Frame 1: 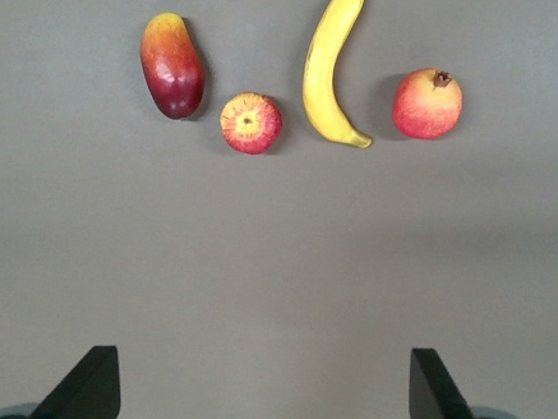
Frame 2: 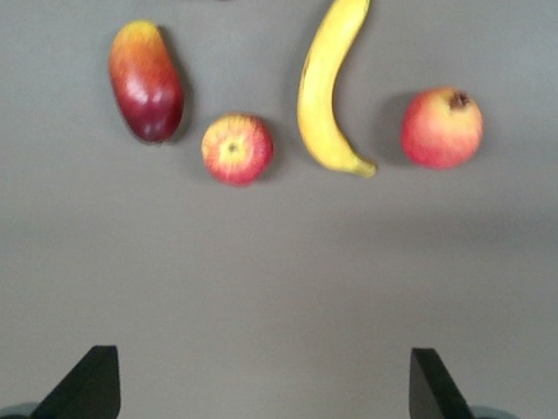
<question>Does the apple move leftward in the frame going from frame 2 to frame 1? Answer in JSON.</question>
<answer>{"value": "no"}</answer>
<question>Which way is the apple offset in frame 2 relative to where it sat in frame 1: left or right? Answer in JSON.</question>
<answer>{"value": "left"}</answer>
